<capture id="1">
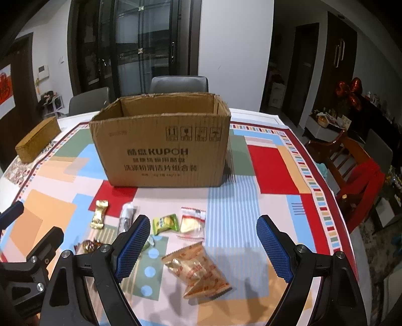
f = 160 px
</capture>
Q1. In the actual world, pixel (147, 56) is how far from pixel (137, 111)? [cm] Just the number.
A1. 131.7

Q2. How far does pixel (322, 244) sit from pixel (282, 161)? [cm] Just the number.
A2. 24.6

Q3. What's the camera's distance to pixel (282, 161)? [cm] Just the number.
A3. 38.9

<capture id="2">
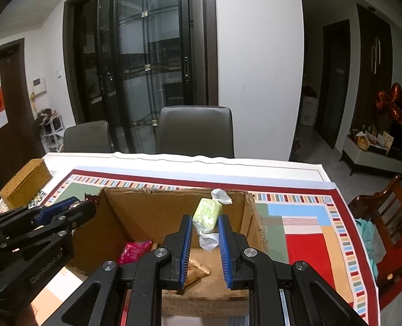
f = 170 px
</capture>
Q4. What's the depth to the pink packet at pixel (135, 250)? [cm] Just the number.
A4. 26.7

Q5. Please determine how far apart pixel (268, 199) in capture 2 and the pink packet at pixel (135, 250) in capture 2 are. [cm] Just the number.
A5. 33.5

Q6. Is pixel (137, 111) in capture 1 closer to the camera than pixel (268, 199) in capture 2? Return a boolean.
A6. true

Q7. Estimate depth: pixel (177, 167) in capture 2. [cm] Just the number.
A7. 56.5

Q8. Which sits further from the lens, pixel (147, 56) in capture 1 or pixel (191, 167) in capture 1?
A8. pixel (147, 56) in capture 1

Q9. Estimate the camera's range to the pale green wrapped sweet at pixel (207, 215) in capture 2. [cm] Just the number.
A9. 11.8

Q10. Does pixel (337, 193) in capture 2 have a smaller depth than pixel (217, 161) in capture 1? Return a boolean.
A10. false

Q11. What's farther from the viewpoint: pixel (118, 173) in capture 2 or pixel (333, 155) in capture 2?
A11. pixel (333, 155) in capture 2

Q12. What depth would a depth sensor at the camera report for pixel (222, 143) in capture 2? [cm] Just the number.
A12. 79.6

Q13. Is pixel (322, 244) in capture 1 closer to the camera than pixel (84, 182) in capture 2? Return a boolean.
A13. true

